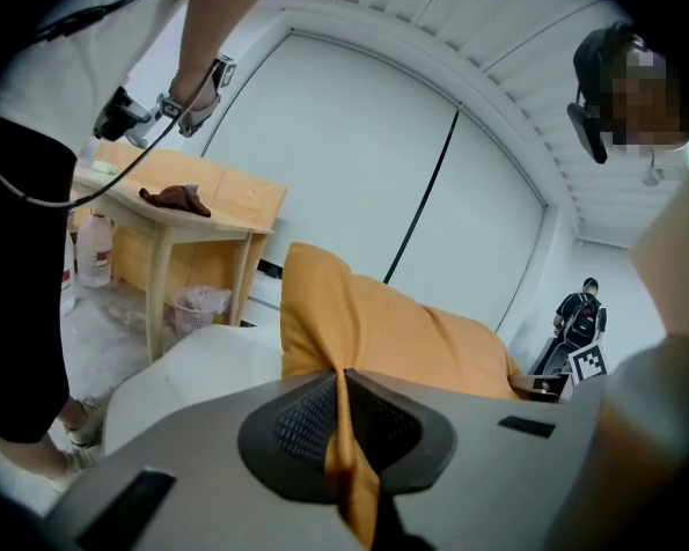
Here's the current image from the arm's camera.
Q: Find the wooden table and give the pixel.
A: 184,217
